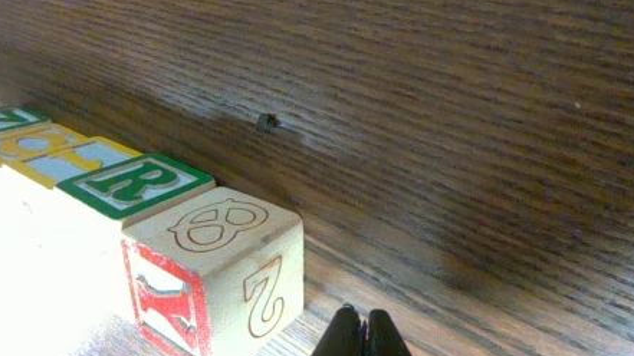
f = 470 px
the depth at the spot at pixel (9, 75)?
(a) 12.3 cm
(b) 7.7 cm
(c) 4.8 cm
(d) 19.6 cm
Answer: d
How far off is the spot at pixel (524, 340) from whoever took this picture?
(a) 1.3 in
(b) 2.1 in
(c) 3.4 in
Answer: c
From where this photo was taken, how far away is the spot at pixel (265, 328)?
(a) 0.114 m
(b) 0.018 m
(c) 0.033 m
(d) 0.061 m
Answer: a
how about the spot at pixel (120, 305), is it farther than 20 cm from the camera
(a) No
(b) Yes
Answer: a
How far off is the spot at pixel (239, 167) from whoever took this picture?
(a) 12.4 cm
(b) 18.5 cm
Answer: a
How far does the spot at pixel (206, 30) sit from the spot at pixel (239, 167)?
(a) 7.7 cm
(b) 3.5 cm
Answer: b
